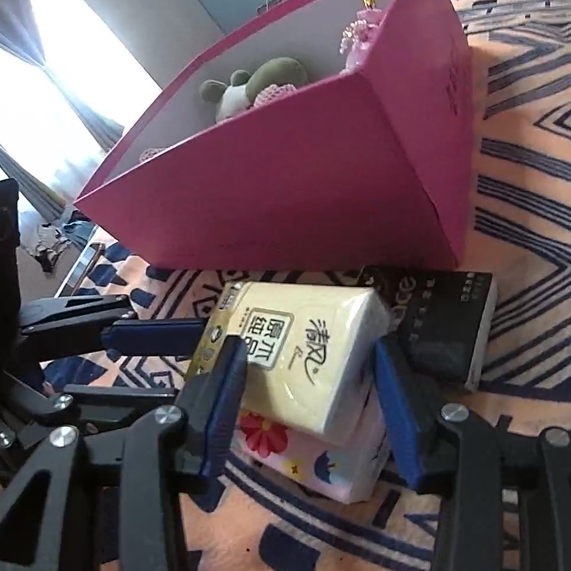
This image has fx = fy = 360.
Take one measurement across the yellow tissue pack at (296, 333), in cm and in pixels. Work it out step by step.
True size ≈ 5.1 cm
Opposite edges: (264, 418), (315, 285)
Size in the image = sqrt((315 - 264)^2 + (418 - 285)^2) = 142 px
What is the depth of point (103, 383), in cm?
27.1
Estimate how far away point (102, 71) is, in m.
2.049
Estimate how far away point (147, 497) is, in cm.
5.1
